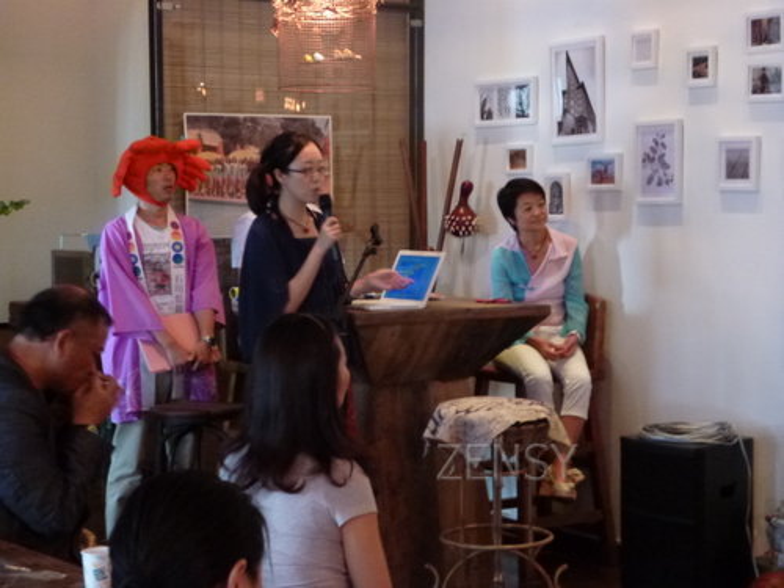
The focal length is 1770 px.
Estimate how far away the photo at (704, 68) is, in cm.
689.4
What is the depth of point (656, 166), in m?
7.072
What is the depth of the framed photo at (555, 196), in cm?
751.9
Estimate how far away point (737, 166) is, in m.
6.769
